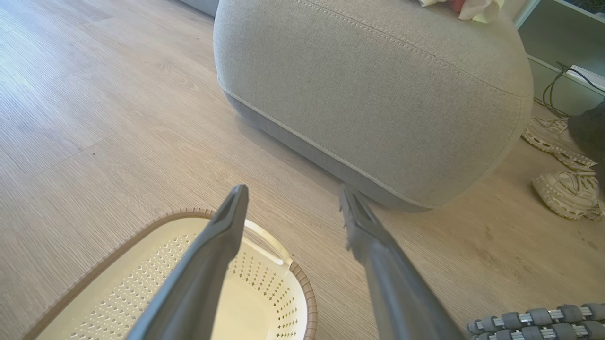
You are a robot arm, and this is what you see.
**How far from the camera would you say the spot at pixel (126,200) is in m?**
0.449

**Tell me whether the basket at (264,288) is closer to the camera than the wood floor at (95,123). Write 1 for yes and 0 for no.**
1

**Distance from camera to the spot at pixel (112,75): does it exceed 0.4 m? Write 1 for yes and 0 for no.**
1

**Distance from camera to the spot at pixel (416,284): does it exceed 0.1 m? Write 1 for yes and 0 for no.**
0

**Please report the distance between the lens and the spot at pixel (549,58). Measure in m.**
1.187

**Range to the spot at pixel (303,45) in m?**
0.373

